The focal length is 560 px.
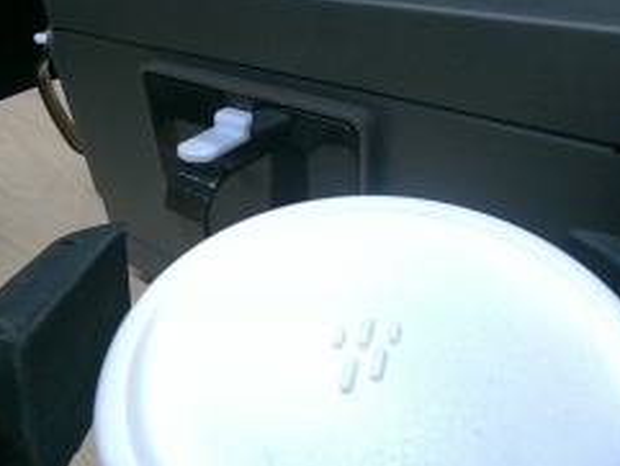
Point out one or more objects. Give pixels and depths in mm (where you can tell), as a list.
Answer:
- small white latch (214,135)
- lid (389,374): 67 mm

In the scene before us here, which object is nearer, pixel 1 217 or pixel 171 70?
pixel 171 70

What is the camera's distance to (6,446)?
67 mm

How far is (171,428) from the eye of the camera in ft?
0.201

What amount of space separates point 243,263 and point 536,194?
0.085 m

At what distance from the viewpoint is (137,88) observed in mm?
204

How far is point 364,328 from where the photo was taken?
7.1 cm

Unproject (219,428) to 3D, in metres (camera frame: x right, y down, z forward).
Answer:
(-0.010, 0.021, 0.061)

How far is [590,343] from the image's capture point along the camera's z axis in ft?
0.228

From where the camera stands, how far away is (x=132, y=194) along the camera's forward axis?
0.243 m

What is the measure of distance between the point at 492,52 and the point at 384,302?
0.078 m

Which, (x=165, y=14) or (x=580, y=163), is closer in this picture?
(x=580, y=163)

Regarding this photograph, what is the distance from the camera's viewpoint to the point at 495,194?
14.1 centimetres

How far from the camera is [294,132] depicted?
6.55 inches

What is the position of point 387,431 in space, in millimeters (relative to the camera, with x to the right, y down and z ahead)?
(8, 21, 61)

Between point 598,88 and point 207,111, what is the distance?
0.118 meters

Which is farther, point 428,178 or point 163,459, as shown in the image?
point 428,178
